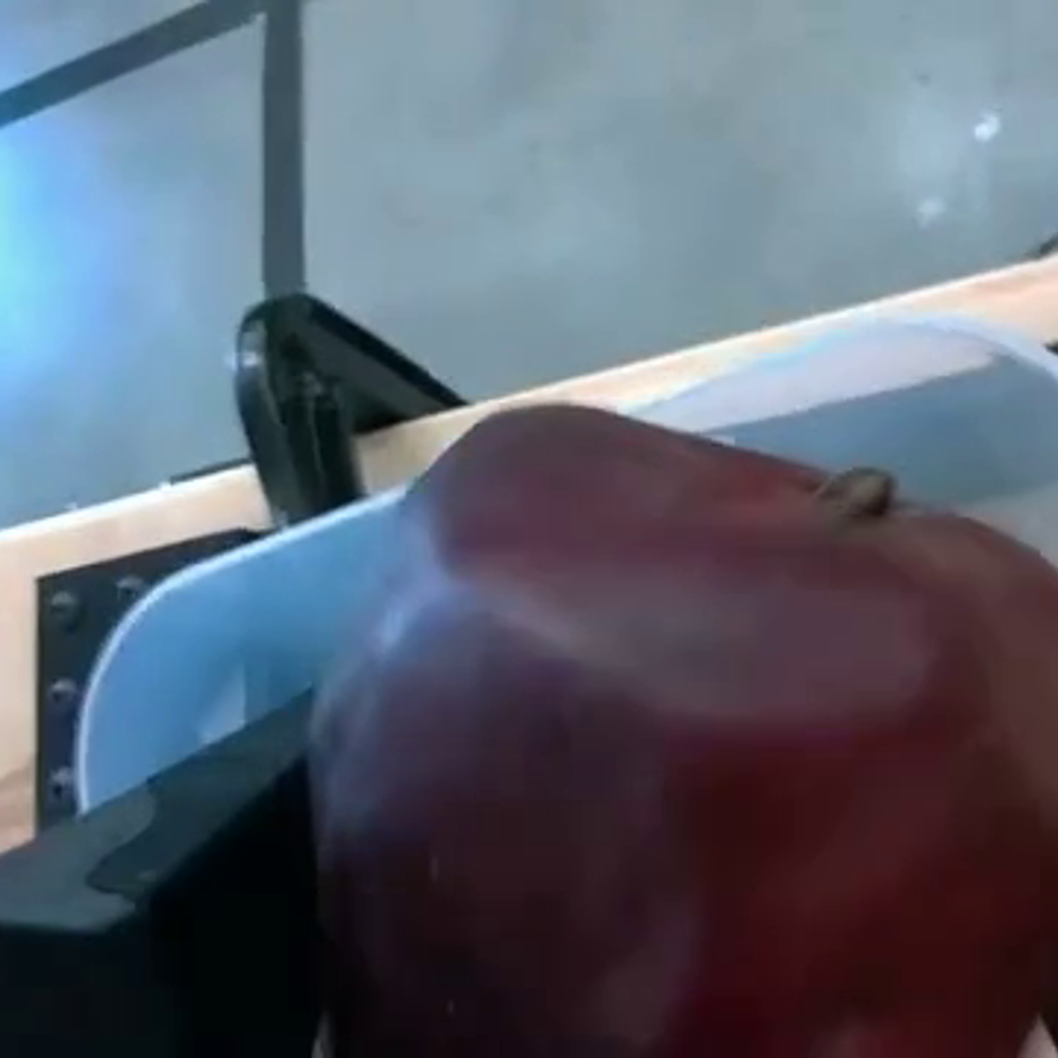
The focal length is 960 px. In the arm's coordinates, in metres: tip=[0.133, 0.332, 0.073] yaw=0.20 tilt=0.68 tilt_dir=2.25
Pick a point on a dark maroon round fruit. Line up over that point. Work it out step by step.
Dark maroon round fruit: pixel (718, 733)
Where the gripper would land: (666, 704)
Gap right in the picture ≈ 0.015 m
Gap up in the picture ≈ -0.005 m
Picture right, in the arm's axes = (cos(yaw), sin(yaw)) = (cos(0.20), sin(0.20)) = (0.980, 0.199)
Picture up, in the arm's axes = (-sin(yaw), cos(yaw)) = (-0.199, 0.980)
Move = gap right × picture right + gap up × picture up = 0.015 × (0.980, 0.199) + (-0.005) × (-0.199, 0.980) = (0.016, -0.002) m
Goal = tip + move = (0.133, 0.332) + (0.016, -0.002) = (0.149, 0.330) m
Length of the move = √(0.016² + (-0.002)²) = 0.016 m
Lined up to begin with (within 0.02 m)? 0.016 < 0.02, so yes
